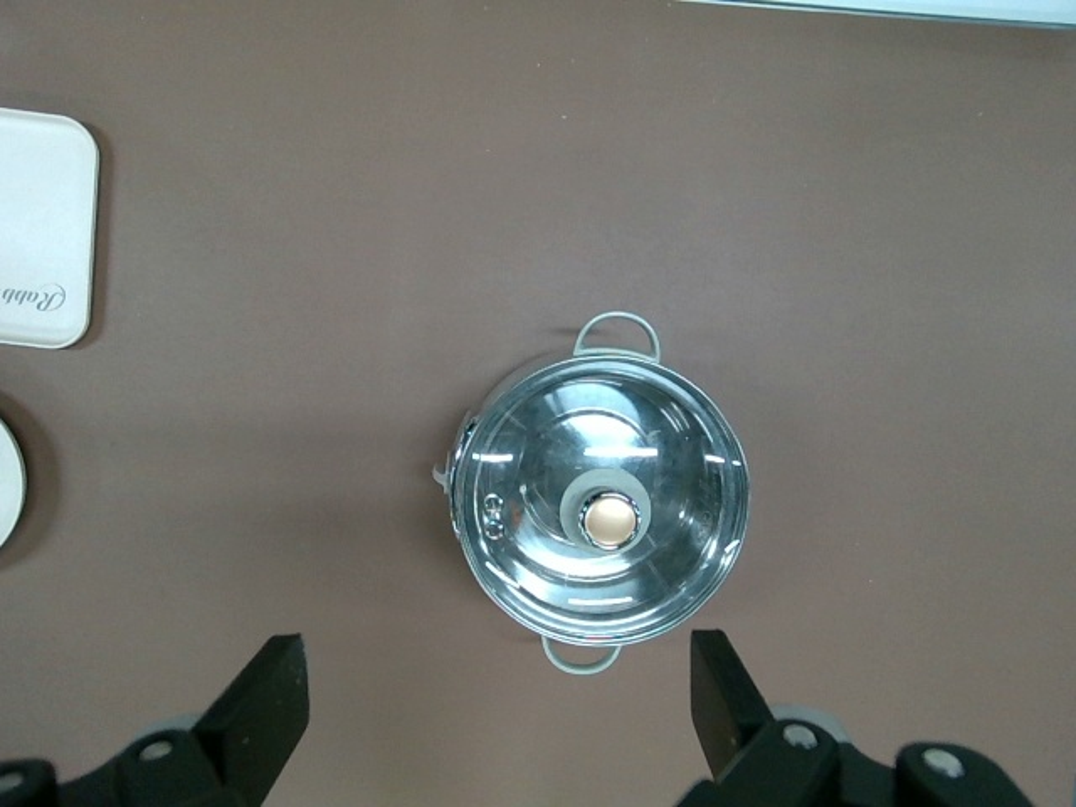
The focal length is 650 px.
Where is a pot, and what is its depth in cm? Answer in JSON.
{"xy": [601, 505], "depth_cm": 47.8}
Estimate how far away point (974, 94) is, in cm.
63.5
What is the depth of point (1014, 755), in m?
0.692
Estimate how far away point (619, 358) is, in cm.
52.6
